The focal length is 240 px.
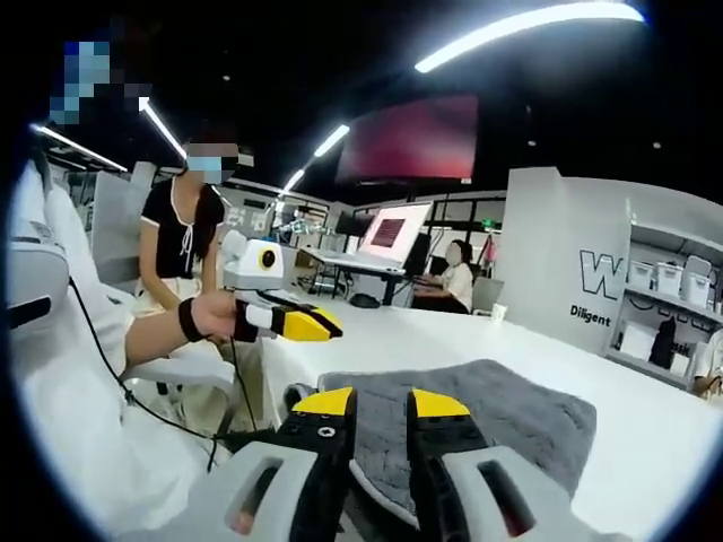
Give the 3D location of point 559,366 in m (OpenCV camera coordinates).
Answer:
(0.368, 0.167, 0.344)

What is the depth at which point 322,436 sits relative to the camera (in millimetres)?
67

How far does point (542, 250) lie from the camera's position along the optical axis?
204.7cm

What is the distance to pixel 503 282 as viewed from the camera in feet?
7.951

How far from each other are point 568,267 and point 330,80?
2899 mm

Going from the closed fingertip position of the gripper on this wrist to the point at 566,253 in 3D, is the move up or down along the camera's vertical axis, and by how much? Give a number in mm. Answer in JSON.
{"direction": "up", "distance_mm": 338}

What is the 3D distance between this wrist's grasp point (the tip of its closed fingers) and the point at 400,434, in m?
0.088

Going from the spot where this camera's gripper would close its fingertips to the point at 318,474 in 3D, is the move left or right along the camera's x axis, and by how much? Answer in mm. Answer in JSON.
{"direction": "left", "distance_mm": 26}

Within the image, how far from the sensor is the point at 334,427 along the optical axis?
73 mm

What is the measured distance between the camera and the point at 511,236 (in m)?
2.422

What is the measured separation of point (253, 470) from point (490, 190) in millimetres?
3215

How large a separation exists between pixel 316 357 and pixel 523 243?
2666 mm

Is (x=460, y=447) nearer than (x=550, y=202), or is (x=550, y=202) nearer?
(x=460, y=447)

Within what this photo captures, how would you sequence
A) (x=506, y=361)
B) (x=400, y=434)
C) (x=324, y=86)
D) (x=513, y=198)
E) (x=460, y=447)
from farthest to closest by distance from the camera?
(x=513, y=198) → (x=324, y=86) → (x=506, y=361) → (x=400, y=434) → (x=460, y=447)

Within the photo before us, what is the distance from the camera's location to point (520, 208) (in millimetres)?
2350

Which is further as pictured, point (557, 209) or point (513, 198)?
point (513, 198)

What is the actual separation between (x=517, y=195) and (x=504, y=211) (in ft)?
0.920

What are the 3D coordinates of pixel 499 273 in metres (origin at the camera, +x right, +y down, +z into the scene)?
(1.457, -0.094, 2.484)

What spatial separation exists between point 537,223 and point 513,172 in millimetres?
812

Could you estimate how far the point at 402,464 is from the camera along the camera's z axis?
133mm

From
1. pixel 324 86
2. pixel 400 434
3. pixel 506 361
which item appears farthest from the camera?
pixel 324 86

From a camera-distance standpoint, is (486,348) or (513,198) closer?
(486,348)

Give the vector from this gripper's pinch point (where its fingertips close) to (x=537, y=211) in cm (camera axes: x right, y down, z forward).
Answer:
(183.6, -85.0, 202.4)

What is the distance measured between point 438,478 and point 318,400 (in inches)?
2.46

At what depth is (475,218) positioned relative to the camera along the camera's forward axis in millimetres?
2708

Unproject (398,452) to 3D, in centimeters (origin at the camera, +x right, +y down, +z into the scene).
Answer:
(1.9, 13.0, 14.8)

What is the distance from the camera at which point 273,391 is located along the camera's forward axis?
0.731ft
